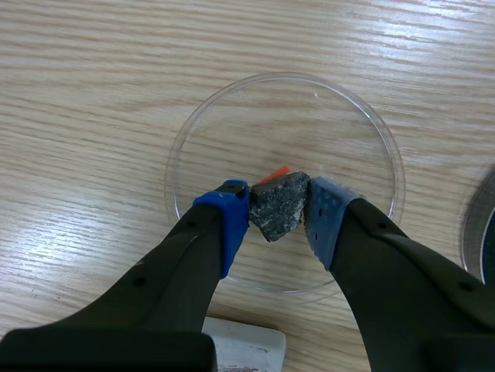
Please state how far the empty petri dish at column 294, row 116 has to travel left/right, up/down and forward/back, in directions relative to the camera, to get to the grey speckled mineral at column 277, row 208. Answer in cm. -> left by 0.6; down by 3.7; forward by 1.1
Is the grey speckled mineral thinner than 5.1 cm across? Write 1 for yes and 0 for no. -> 1
